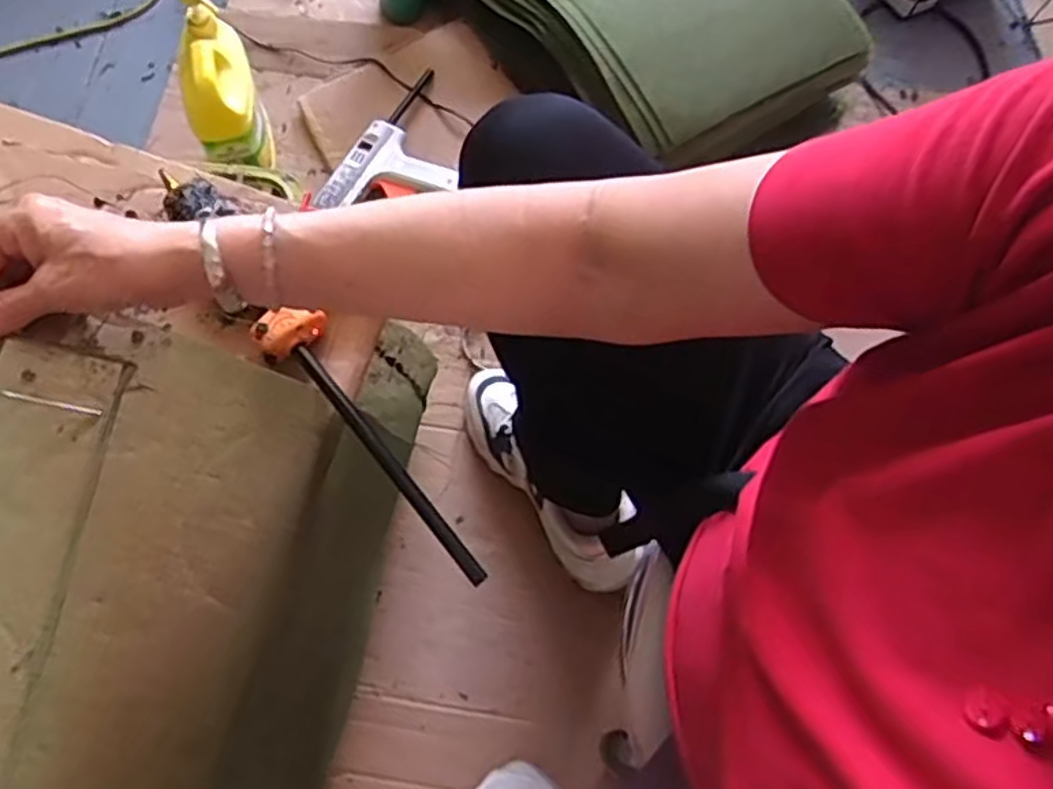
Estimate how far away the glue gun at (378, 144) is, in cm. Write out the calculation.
Edges: (307, 204), (456, 182)
Actual size ~ 19.2 cm
Apparent size = sqrt((456 - 307)**2 + (204 - 182)**2) = 151 px
Focal length ~ 780 px
Depth = focal length * actual size / apparent size = 780 * 19.2 / 151 = 99.2 cm
